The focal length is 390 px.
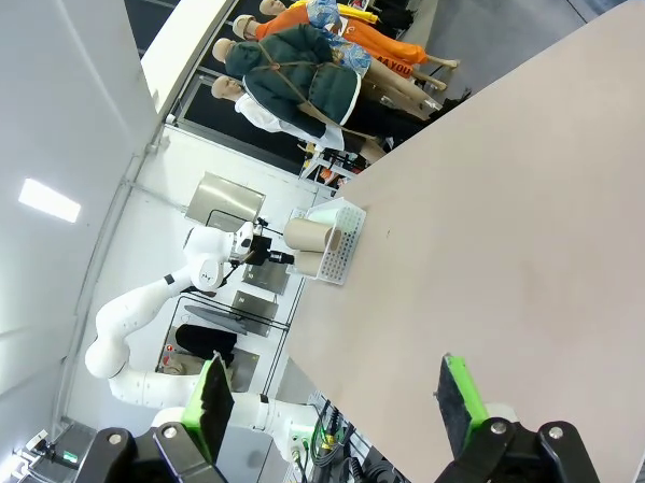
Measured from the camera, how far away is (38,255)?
2.386 metres

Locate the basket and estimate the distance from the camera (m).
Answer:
(327, 246), 0.912 m

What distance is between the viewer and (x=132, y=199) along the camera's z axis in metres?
4.103

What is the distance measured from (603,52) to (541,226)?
22.7 centimetres

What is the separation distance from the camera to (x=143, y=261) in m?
4.115

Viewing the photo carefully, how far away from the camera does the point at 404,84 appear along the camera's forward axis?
2.426 metres

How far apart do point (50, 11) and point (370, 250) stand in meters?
1.946

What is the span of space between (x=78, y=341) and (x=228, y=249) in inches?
150.96

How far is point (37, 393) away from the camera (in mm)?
2941

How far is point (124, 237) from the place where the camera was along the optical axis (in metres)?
4.062

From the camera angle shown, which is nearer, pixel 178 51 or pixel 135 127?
pixel 135 127

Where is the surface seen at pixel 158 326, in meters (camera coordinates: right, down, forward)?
(-1.855, 0.954, 4.102)

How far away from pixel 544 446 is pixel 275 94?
2203 millimetres

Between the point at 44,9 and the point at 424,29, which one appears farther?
the point at 424,29

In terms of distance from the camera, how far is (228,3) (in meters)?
4.224

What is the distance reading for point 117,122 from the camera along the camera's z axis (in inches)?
115.79

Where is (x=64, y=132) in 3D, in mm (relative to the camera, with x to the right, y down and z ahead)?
(-1716, -730, 2138)

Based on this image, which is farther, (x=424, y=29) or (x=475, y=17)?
(x=424, y=29)
